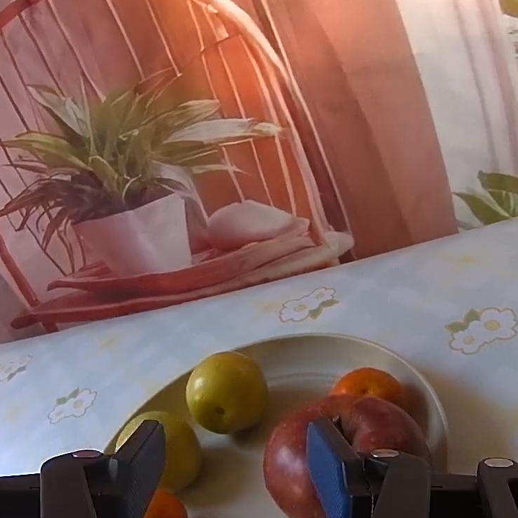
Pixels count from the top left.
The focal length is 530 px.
In the picture, is the apple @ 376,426 further left or further right than the yellow-green fruit @ 225,391?
right
What is the depth of the yellow-green fruit @ 225,391 relative to the apple, as seen from the camera: farther or closer?
farther
Suppose the fingers open to 30 mm. Is the yellow-green fruit @ 225,391 too wide to slip between them?
Yes
